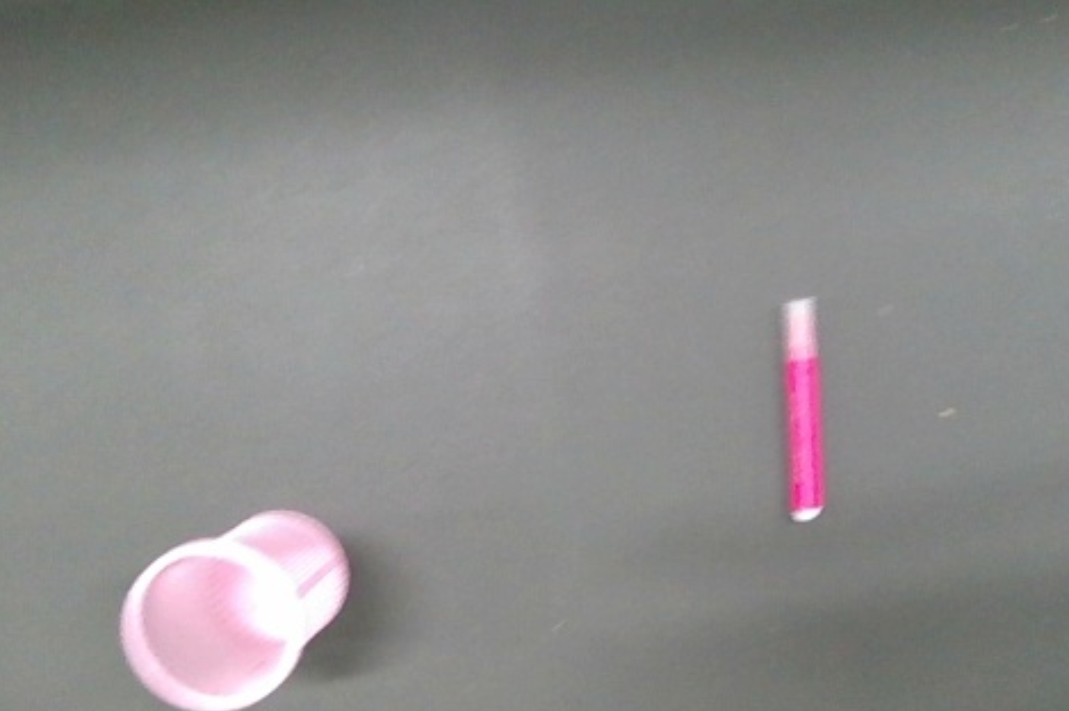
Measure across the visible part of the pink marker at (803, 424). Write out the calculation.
Real span ≈ 13.4 cm
Edge pixels: (799, 299), (807, 520)
Span in the image = √((807 − 799)² + (520 − 299)²) = 221 px
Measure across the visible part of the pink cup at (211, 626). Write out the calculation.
Real span ≈ 13.2 cm
Edge pixels: (131, 667), (345, 560)
Span in the image = √((345 − 131)² + (667 − 560)²) = 239 px
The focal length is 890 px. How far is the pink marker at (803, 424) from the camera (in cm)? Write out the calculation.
Distance from the camera = focal length × real span ÷ span in the image = 890 × 13.4 ÷ 221 = 54.0 cm
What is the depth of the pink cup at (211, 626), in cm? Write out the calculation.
Distance from the camera = focal length × real span ÷ span in the image = 890 × 13.2 ÷ 239 = 49.2 cm
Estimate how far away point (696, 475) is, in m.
0.55
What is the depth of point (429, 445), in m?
0.54
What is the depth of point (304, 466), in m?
0.54
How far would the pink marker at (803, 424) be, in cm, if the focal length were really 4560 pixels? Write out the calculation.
Distance from the camera = focal length × real span ÷ span in the image = 4560 × 13.4 ÷ 221 = 276.5 cm
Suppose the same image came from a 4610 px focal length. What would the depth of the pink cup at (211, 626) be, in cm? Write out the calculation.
Distance from the camera = focal length × real span ÷ span in the image = 4610 × 13.2 ÷ 239 = 254.6 cm
